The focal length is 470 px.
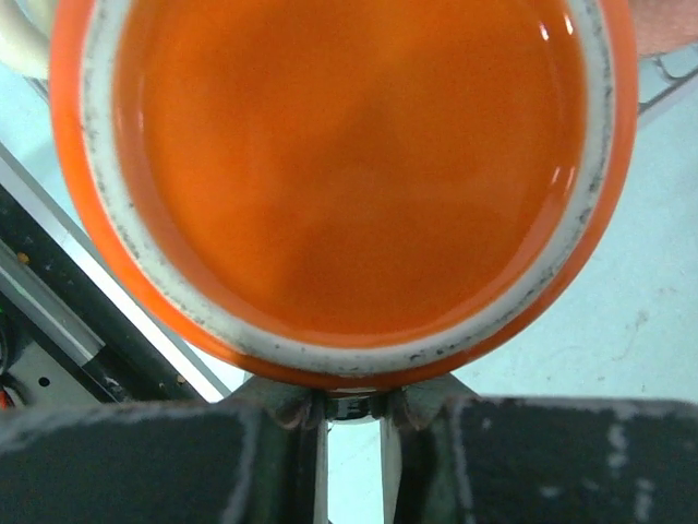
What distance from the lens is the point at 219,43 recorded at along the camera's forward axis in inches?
3.29

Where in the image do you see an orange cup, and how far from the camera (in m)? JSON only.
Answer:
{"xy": [340, 164], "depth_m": 0.088}

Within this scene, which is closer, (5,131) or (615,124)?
(615,124)

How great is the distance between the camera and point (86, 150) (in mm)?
78

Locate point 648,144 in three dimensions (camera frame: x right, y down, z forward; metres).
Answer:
(0.197, -0.077, 0.297)

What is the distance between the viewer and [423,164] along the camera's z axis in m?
0.087

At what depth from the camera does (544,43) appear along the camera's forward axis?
0.081m

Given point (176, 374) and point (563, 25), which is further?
point (176, 374)

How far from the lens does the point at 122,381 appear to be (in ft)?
0.971

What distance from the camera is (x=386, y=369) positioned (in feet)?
0.274

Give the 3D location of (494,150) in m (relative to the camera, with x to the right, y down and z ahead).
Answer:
(0.027, -0.021, 0.086)

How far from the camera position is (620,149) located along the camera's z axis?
0.080 meters

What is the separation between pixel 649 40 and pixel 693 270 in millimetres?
192

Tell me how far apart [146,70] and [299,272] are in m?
0.044

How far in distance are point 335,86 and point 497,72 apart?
0.097 feet

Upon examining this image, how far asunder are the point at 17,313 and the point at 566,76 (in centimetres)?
31.0

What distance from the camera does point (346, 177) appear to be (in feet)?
0.289

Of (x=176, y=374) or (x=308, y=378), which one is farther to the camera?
(x=176, y=374)
